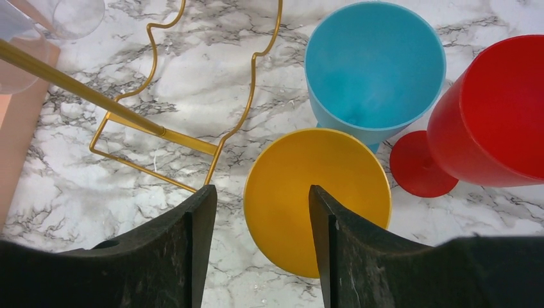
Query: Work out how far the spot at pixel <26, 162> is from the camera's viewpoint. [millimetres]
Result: 390 millimetres.
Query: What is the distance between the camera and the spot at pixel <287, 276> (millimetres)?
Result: 306 millimetres.
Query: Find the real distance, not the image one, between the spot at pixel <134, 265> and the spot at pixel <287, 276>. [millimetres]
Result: 271 millimetres.
